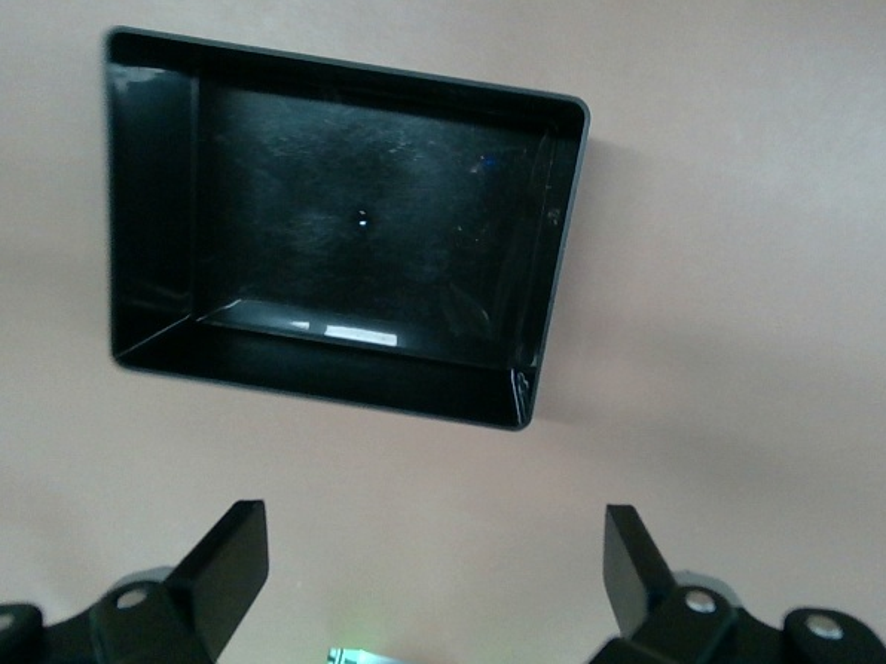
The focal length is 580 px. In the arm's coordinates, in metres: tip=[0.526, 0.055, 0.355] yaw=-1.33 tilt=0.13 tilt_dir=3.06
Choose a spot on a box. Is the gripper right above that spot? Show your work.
Box: pixel (327, 370)
Spot straight below the gripper: (478, 283)
Gap right in the image ≈ -0.126 m
Gap up in the image ≈ -0.063 m
Image right, in the arm's axes = (cos(yaw), sin(yaw)) = (cos(-1.33), sin(-1.33)) = (0.238, -0.971)
Image up, in the arm's axes = (-sin(yaw), cos(yaw)) = (0.971, 0.238)
Move = gap right · image right + gap up · image up = -0.126 · (0.238, -0.971) + (-0.063) · (0.971, 0.238) = (-0.091, 0.107) m
Goal = tip + move = (0.526, 0.055) + (-0.091, 0.107) = (0.435, 0.162) m
Distance to move = √((-0.091)² + 0.107²) = 0.140 m
Lined up (within 0.02 m)? 0.140 ≥ 0.02, so no
